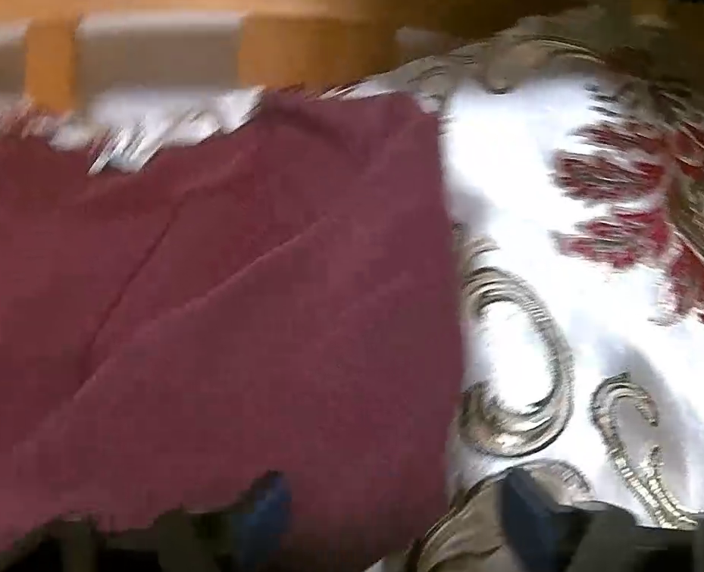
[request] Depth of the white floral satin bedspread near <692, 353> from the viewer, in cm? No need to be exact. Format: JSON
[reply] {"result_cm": 18}
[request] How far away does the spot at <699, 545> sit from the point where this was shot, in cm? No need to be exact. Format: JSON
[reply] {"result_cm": 7}
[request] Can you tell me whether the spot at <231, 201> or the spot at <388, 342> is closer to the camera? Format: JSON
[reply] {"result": "spot at <388, 342>"}
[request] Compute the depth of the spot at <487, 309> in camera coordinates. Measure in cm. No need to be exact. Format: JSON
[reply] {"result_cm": 20}
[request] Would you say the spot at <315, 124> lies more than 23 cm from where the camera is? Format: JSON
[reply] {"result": true}
